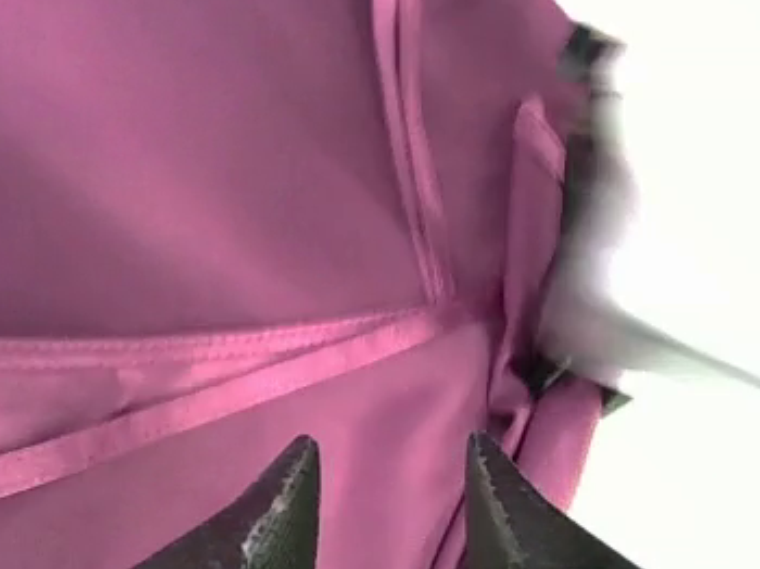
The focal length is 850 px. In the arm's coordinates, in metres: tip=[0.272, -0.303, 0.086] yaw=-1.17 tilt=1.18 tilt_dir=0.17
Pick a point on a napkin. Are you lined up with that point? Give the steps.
Napkin: at (81, 103)
Going straight down, the gripper lands at: (384, 453)
Error right in the image ≈ -0.046 m
Error up in the image ≈ 0.090 m
Image right, in the arm's axes = (cos(yaw), sin(yaw)) = (cos(-1.17), sin(-1.17)) = (0.390, -0.921)
Image up, in the arm's axes = (-sin(yaw), cos(yaw)) = (0.921, 0.390)
Move = error right * image right + error up * image up = -0.046 * (0.390, -0.921) + 0.090 * (0.921, 0.390) = (0.065, 0.077) m
Target = tip + move = (0.272, -0.303) + (0.065, 0.077) = (0.337, -0.226) m
Distance to move = sqrt(0.065^2 + 0.077^2) = 0.101 m
Lined up (within 0.02 m)? 0.101 >= 0.02, so no
